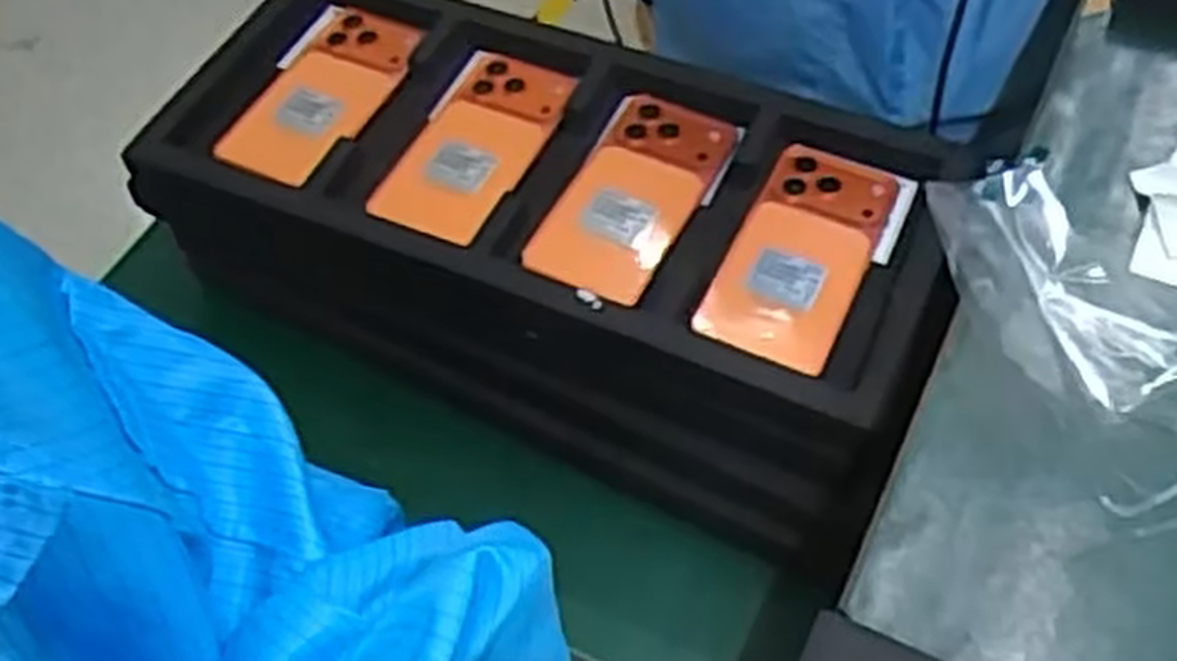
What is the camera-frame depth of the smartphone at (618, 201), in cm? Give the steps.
Opposite edges: (691, 109), (571, 287)
Physical size across the line of sight ≈ 13.2 cm
Apparent size = sqrt((691 - 571)^2 + (287 - 109)^2) = 215 px
Focal length ≈ 1180 px
Distance from the camera = focal length * physical size / apparent size = 1180 * 13.2 / 215 = 72.4 cm
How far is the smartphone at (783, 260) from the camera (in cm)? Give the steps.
Opposite edges: (839, 156), (751, 354)
Physical size across the line of sight ≈ 12.9 cm
Apparent size = sqrt((839 - 751)^2 + (354 - 156)^2) = 217 px
Distance from the camera = focal length * physical size / apparent size = 1180 * 12.9 / 217 = 70.1 cm
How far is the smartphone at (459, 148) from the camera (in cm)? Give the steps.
Opposite edges: (535, 65), (413, 231)
Physical size across the line of sight ≈ 13.2 cm
Apparent size = sqrt((535 - 413)^2 + (231 - 65)^2) = 206 px
Distance from the camera = focal length * physical size / apparent size = 1180 * 13.2 / 206 = 75.6 cm
